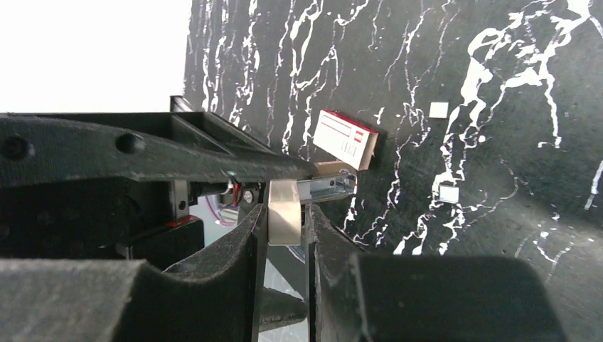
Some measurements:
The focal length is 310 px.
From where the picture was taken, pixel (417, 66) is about 25.1 centimetres away.
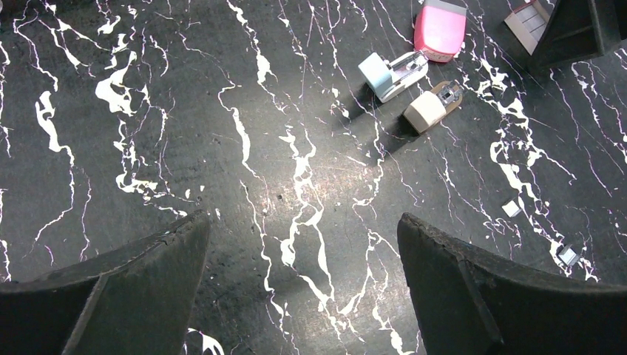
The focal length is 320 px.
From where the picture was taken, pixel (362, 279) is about 25.8 centimetres away.
